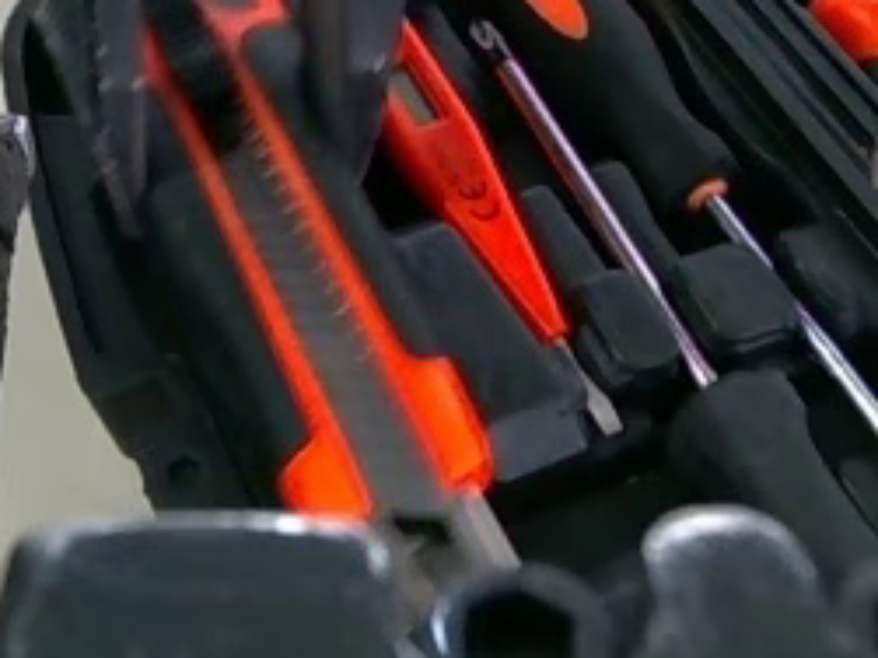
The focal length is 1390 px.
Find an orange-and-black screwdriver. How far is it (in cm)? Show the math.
Pixel: (299, 306)
Endpoints: (184, 326), (384, 232)
Size in the image = sqrt((384 - 184)^2 + (326 - 232)^2) = 221 px
Actual size ≈ 3.6 cm
Depth = focal length * actual size / size in the image = 1390 * 3.6 / 221 = 22.6 cm
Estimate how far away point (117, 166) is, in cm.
23.6
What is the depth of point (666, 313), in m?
0.24
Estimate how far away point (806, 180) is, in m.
0.26
